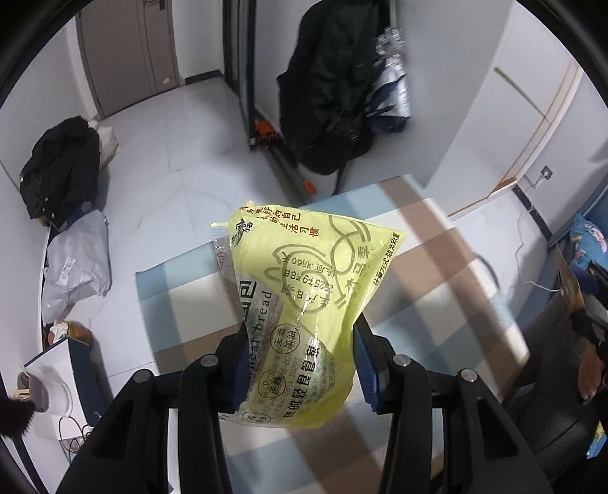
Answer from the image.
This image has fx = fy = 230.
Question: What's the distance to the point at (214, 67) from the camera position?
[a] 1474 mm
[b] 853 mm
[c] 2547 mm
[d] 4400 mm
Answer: a

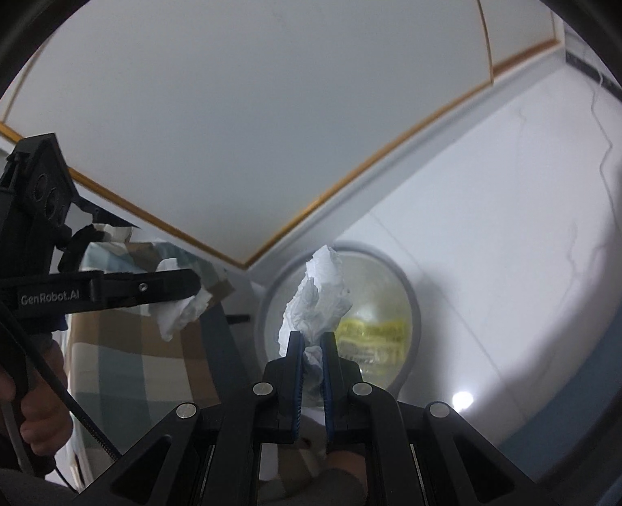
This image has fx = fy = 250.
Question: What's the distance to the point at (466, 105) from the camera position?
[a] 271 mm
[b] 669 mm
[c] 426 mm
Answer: c

